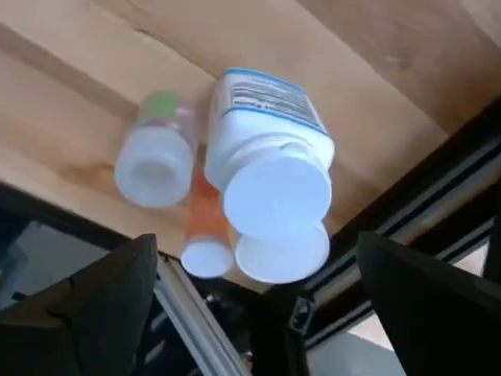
Q: From the camera's view, to which side is the gripper displaced from the small white bottle @ (157,155), right or left? Format: JSON
A: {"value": "right"}
Q: If a card slides sideways across the lens and the small white bottle @ (157,155) is still visible after the cap @ (278,188) is hidden, which side did the card come from, right or left? Format: JSON
A: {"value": "right"}
